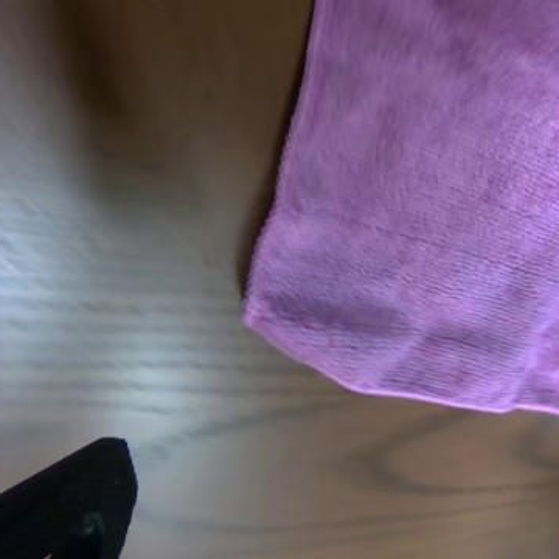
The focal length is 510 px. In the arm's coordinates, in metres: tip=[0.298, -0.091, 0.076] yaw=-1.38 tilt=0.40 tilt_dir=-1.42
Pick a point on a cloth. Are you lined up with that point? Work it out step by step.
Cloth: at (553, 246)
Going straight down, the gripper lands at: (251, 271)
Error right in the image ≈ 0.118 m
Error up in the image ≈ -0.005 m, ignoring height (the point only appears above the landing spot because of the viewpoint)
Image right, in the arm's axes = (cos(yaw), sin(yaw)) = (cos(-1.38), sin(-1.38)) = (0.190, -0.982)
Image up, in the arm's axes = (-sin(yaw), cos(yaw)) = (0.982, 0.190)
Move = error right × image right + error up × image up = 0.118 × (0.190, -0.982) + (-0.005) × (0.982, 0.190) = (0.018, -0.117) m
Target = tip + move = (0.298, -0.091) + (0.018, -0.117) = (0.316, -0.208) m
Distance to move = √(0.018² + (-0.117)²) = 0.118 m
Lined up (within 0.02 m)? 0.118 ≥ 0.02, so no
